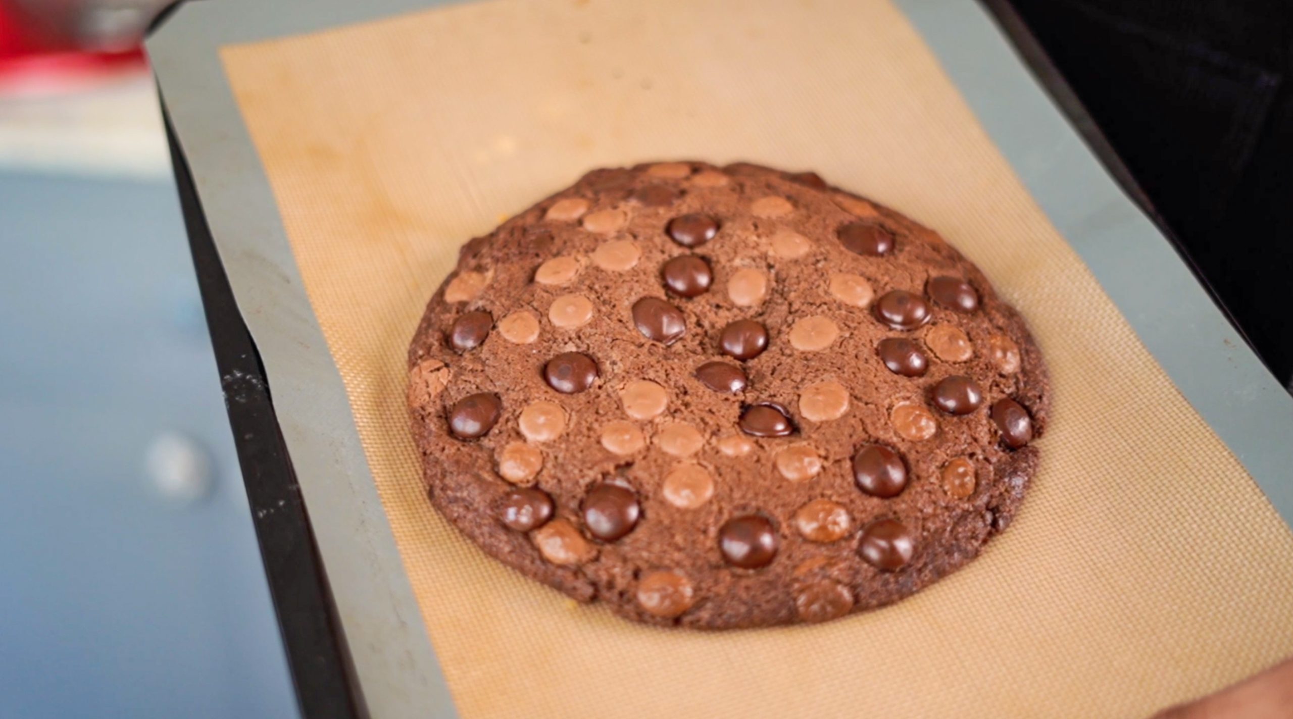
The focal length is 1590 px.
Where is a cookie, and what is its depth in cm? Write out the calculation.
Location: (724, 400)
Edge pixels: (414, 374), (1045, 420)
Span in pixels = √((1045 - 414)² + (420 - 374)²) = 633 px
Physical span ≈ 18.0 cm
Distance = focal length × physical span / span in pixels = 1590 × 18.0 / 633 = 45.2 cm
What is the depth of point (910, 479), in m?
0.439
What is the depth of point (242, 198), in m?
0.515
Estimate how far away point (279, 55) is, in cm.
56.3
